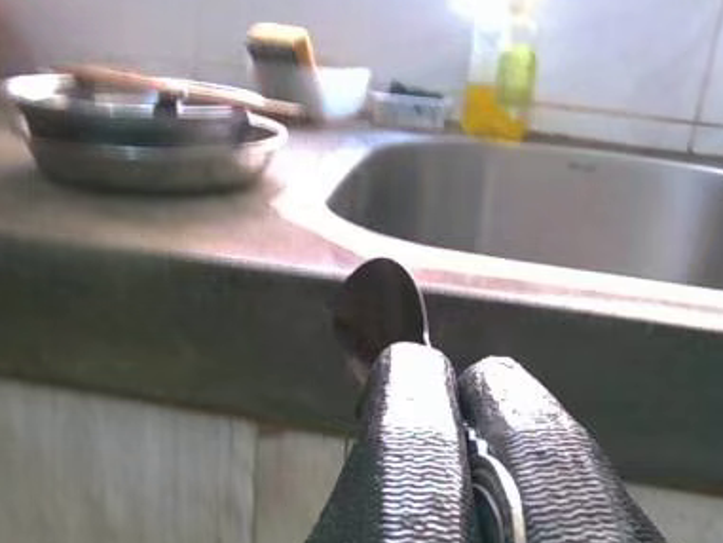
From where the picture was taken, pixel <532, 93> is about 785 mm away.
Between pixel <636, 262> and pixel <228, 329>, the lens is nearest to pixel <228, 329>.
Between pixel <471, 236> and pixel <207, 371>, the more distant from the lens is pixel <471, 236>.
